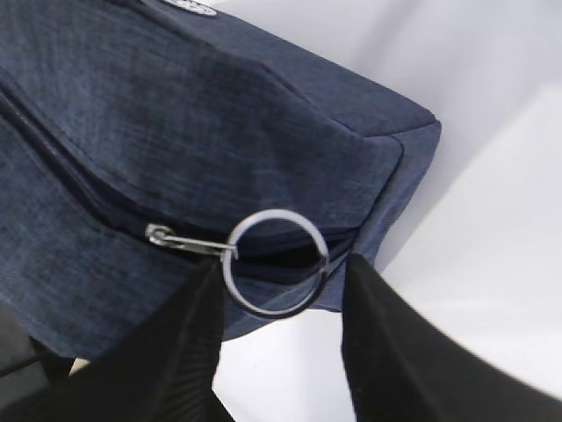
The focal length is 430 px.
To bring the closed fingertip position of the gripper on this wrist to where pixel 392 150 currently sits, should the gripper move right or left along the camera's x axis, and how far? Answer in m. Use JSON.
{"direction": "right", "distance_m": 0.045}

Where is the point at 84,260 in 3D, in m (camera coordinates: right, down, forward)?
(-0.059, 0.019, 0.128)

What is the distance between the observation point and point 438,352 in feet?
0.24

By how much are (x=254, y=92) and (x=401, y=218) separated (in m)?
0.18

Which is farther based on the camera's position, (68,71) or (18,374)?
(18,374)

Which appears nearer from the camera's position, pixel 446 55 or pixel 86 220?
pixel 86 220

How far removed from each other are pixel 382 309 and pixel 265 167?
55 mm

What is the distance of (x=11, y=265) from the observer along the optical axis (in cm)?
13.4

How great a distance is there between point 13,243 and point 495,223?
22.9 centimetres

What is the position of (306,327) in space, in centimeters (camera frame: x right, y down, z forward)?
(1.6, 9.1, 29.7)

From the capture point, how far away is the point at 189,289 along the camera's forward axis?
0.10 meters

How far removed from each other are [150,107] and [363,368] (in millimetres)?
82

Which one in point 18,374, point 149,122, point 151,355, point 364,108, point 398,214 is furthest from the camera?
point 18,374

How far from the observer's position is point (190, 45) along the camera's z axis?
10.6cm

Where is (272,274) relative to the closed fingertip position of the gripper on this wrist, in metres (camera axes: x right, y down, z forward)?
(-0.002, 0.001, 0.022)

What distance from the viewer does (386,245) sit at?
0.27 meters

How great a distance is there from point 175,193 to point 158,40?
4.0 cm

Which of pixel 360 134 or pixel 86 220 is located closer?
pixel 86 220

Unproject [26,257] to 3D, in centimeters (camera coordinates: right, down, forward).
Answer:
(-7.8, 1.9, 13.3)

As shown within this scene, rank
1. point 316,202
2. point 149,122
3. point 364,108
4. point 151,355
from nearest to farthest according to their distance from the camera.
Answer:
point 151,355, point 149,122, point 316,202, point 364,108

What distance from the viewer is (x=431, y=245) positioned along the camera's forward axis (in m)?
0.26

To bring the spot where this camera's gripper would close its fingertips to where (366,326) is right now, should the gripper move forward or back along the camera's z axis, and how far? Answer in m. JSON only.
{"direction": "back", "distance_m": 0.031}

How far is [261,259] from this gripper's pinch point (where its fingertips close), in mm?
19

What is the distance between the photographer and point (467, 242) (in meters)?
0.25

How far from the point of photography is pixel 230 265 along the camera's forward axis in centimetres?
13.1

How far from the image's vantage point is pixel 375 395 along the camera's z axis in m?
0.08
